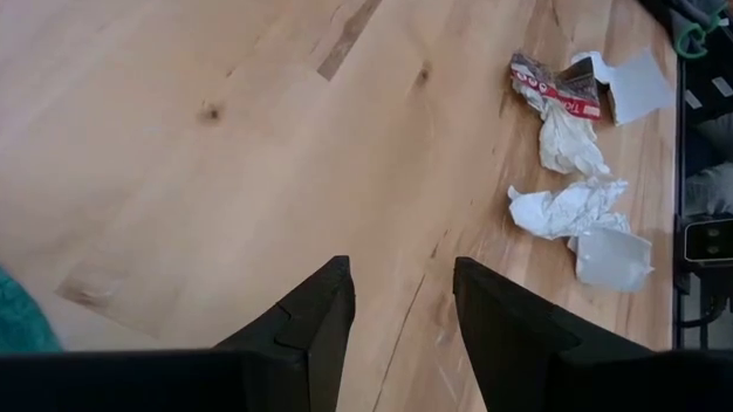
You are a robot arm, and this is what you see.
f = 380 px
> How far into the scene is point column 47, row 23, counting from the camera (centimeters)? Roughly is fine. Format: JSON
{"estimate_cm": 16}
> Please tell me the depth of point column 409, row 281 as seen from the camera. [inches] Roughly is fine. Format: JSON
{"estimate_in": 8}
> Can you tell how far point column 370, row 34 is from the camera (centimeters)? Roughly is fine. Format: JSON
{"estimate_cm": 24}
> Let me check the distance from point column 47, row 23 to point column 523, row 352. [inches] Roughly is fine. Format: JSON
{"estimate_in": 8}
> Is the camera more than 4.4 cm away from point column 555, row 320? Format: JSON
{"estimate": true}
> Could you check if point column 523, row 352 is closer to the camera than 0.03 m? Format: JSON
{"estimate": false}
